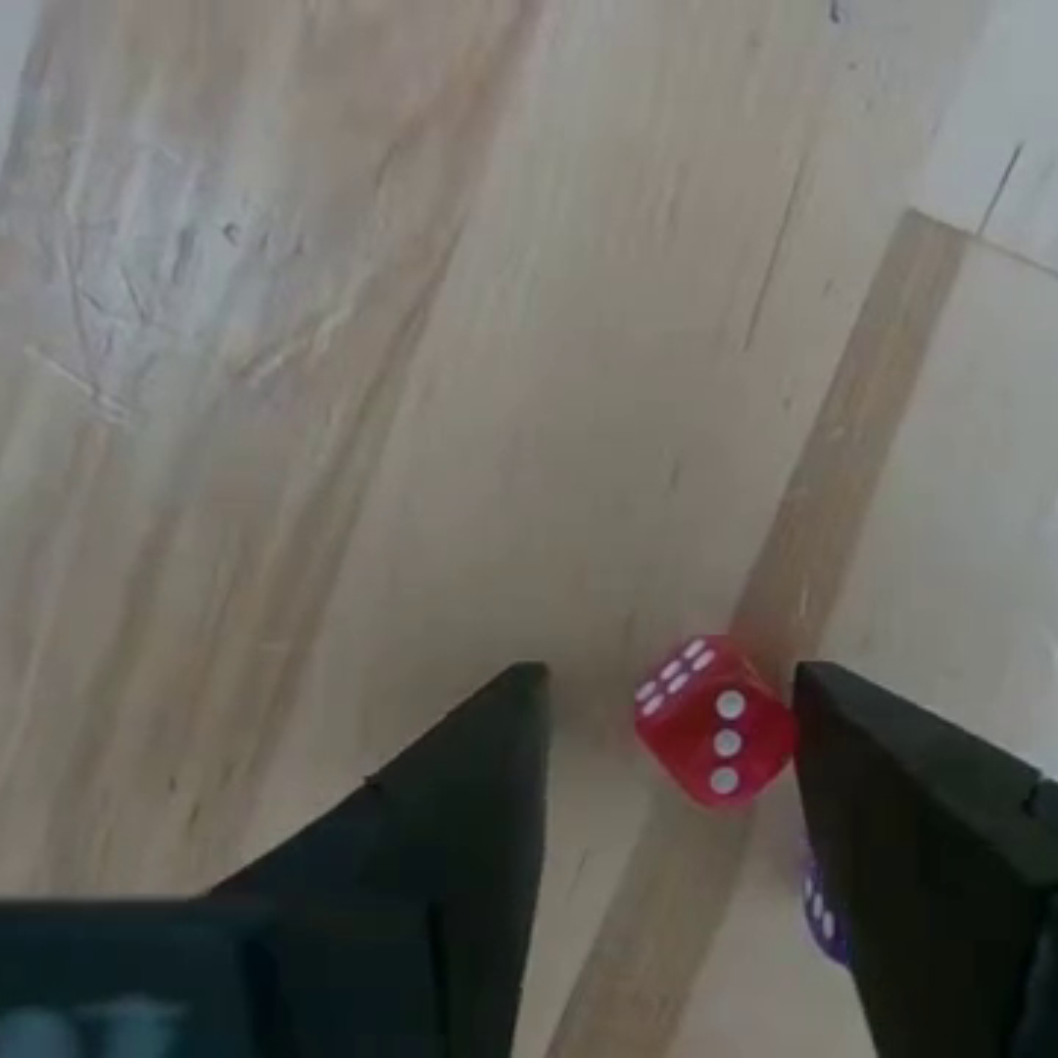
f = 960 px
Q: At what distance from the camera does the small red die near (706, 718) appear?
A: The depth is 11 cm.
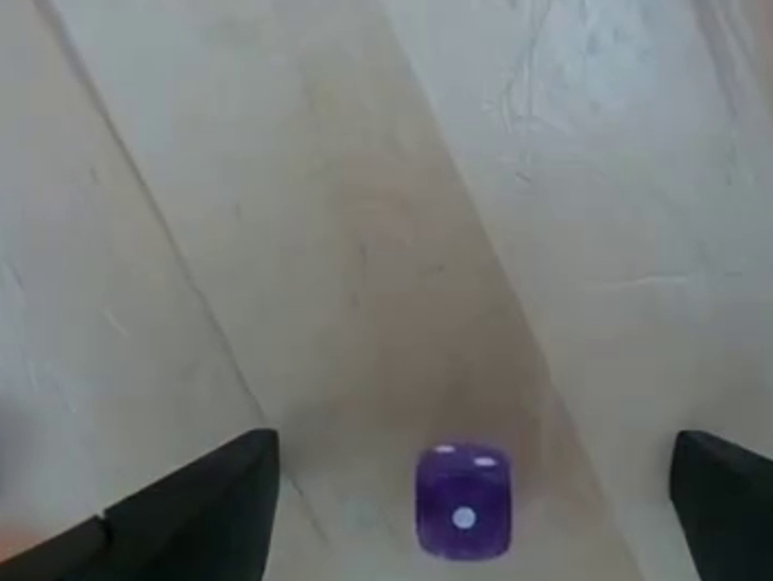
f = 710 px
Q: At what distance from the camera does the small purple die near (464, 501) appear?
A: The depth is 10 cm.
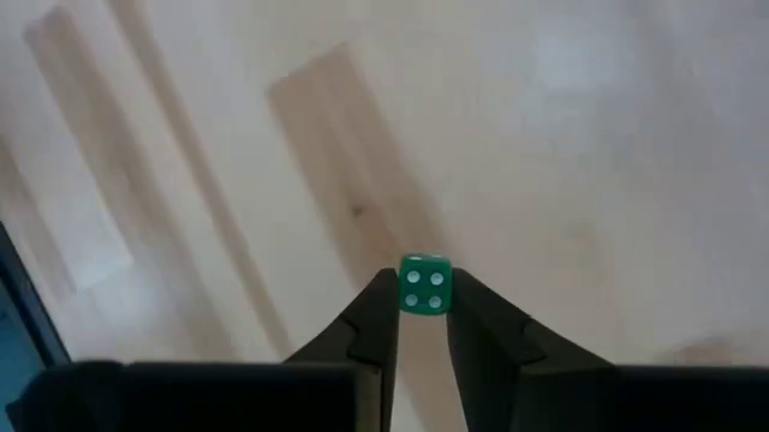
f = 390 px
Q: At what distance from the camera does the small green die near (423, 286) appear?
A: The depth is 9 cm.
